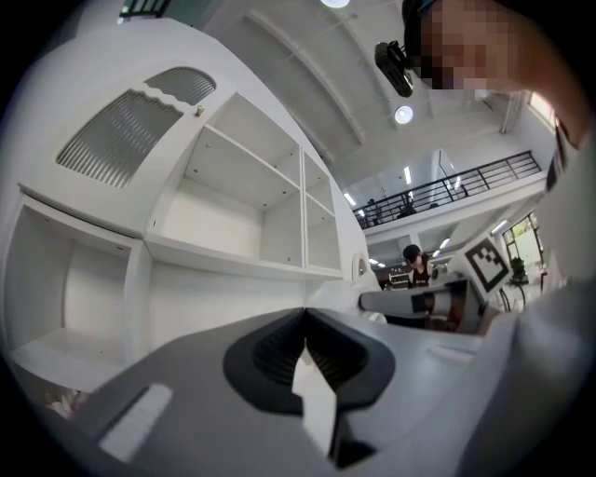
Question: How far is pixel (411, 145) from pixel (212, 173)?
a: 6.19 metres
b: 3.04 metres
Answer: a

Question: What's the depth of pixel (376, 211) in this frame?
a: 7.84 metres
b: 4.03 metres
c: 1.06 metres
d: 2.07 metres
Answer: b

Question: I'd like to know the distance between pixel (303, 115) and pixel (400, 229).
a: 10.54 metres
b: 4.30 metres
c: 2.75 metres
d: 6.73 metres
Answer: b

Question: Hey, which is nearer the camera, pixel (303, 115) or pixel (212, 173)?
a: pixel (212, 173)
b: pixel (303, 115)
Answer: a

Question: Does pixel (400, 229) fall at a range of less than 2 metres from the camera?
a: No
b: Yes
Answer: a

